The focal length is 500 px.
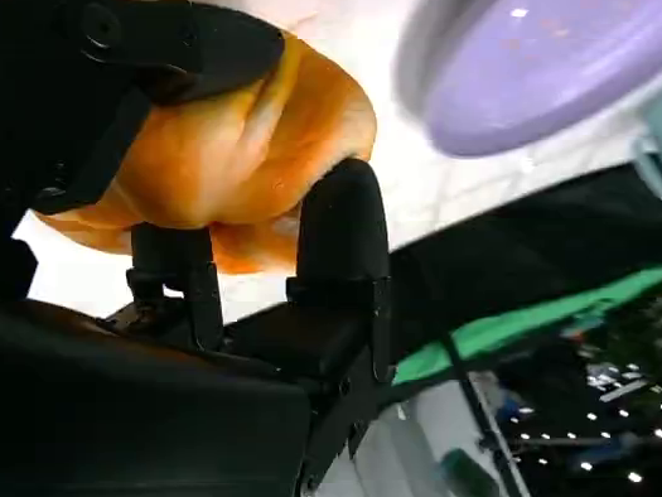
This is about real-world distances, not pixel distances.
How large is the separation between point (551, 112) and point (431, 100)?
0.130m

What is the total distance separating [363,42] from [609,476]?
17.886ft

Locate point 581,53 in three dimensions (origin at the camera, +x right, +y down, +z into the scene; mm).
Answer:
(151, -117, 303)

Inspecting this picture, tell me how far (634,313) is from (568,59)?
407.1cm

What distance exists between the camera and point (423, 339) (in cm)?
83.9

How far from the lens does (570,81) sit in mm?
321

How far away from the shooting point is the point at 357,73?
0.247 meters

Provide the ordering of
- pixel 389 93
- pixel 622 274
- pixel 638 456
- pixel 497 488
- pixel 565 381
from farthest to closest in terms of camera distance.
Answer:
pixel 638 456
pixel 565 381
pixel 497 488
pixel 622 274
pixel 389 93

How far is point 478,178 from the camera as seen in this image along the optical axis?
17.82 inches

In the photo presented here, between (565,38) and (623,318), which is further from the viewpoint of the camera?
(623,318)

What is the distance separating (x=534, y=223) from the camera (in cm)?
90.1

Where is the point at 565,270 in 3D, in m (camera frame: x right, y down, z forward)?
(0.415, 0.040, 0.883)

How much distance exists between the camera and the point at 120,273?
1.151 ft

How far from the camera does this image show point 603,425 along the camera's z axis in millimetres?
4212

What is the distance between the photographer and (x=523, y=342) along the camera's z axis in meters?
1.283

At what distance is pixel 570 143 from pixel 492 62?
0.715 ft

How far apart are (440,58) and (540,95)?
11.3 cm

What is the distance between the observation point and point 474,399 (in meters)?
0.830

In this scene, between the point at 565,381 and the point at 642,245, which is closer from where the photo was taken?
the point at 642,245

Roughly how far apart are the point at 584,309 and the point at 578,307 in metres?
0.130

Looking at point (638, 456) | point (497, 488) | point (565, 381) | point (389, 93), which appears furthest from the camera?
point (638, 456)

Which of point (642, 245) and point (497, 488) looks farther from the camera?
point (497, 488)

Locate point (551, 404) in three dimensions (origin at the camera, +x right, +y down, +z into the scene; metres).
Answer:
(1.495, 1.061, 3.339)
